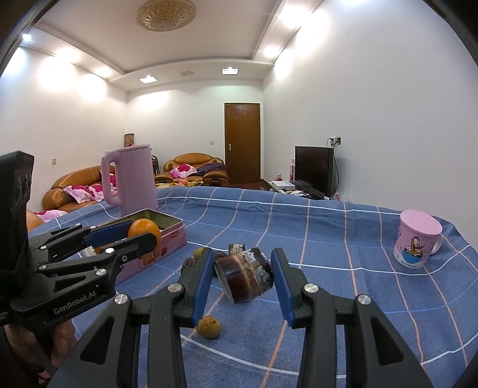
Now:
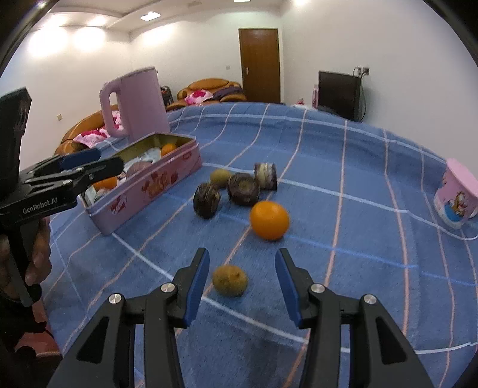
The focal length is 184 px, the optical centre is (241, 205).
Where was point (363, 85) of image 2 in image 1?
[335, 155]
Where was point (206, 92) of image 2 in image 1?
[190, 167]
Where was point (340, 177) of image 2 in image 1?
[301, 250]
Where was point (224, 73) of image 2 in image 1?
[208, 148]
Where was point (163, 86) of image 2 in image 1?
[151, 155]
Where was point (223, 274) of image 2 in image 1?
[203, 321]
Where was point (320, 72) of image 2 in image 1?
[297, 147]
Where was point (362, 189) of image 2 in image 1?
[320, 258]
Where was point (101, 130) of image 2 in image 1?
[90, 188]
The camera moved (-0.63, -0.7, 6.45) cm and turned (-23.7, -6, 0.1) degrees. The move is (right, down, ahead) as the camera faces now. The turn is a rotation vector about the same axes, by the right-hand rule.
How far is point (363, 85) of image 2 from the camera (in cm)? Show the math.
Same point in image 1: (335, 155)
Lens distortion: too large to triangulate
Estimated depth ≈ 106.8 cm
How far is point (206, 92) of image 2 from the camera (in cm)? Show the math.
Same point in image 1: (190, 167)
Lens distortion: too large to triangulate
Estimated depth ≈ 299.5 cm
